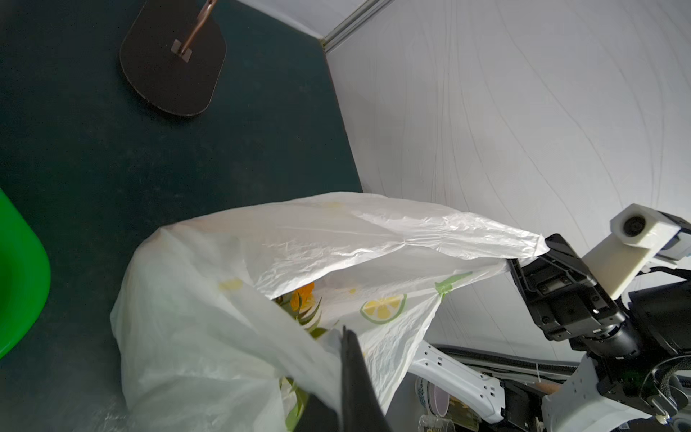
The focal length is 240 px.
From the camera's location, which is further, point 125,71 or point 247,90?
point 247,90

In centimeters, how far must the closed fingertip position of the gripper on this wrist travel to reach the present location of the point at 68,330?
34.0

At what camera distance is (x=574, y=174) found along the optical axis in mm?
530

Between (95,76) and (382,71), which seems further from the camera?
(382,71)

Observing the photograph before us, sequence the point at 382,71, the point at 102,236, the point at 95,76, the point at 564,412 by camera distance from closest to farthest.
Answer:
the point at 102,236
the point at 95,76
the point at 564,412
the point at 382,71

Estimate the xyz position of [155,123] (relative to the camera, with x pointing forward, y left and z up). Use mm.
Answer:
(353, 272, 116)

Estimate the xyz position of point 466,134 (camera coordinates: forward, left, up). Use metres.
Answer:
(0.626, -0.324, 0.179)

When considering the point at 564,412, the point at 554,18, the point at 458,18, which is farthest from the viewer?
the point at 458,18

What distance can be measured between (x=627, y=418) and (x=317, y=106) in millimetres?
750

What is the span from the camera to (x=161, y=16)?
0.371 metres

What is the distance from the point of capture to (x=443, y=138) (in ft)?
2.154

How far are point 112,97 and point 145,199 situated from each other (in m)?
0.132

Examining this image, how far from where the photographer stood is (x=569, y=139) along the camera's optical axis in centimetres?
52.2

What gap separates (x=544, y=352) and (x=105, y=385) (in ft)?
2.963

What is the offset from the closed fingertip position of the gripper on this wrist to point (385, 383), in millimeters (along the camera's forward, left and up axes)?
(115, -39, -92)

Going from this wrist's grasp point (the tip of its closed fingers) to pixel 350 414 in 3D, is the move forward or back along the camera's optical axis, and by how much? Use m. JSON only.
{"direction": "back", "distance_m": 0.036}

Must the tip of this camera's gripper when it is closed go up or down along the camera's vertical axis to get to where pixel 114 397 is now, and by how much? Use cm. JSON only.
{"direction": "down", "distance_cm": 15.0}

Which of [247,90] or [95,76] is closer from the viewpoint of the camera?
[95,76]

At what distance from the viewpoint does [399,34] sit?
659mm

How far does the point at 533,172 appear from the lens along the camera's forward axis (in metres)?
0.569

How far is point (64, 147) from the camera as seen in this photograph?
279 mm

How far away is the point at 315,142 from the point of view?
0.622 m

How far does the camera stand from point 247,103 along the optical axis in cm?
48.3

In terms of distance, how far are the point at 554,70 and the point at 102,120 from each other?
80.1 cm

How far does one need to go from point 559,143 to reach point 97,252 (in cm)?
82.6

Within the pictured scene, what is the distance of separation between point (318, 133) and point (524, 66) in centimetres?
49.0

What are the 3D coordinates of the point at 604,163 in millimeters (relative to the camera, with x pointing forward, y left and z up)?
(499, -544, 87)
